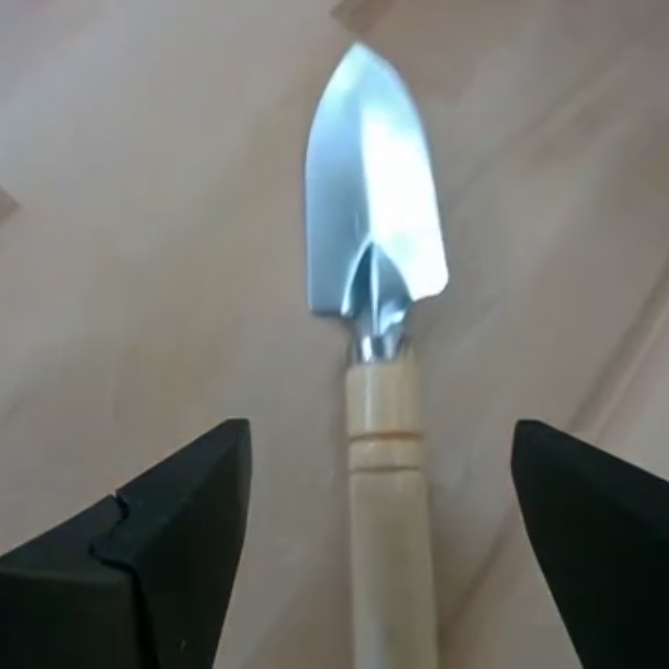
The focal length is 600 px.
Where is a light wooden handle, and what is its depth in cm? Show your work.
Location: (381, 502)
Endpoints: (351, 513), (425, 510)
Span in the image = √((425 - 351)² + (513 - 510)²) = 74 px
True span ≈ 1.6 cm
Depth = focal length × true span / span in the image = 600 × 1.6 / 74 = 13.0 cm
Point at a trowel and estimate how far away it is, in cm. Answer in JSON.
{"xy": [376, 205], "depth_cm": 14.6}
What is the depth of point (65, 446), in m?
0.135
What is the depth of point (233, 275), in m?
0.149
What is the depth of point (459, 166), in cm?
16.2
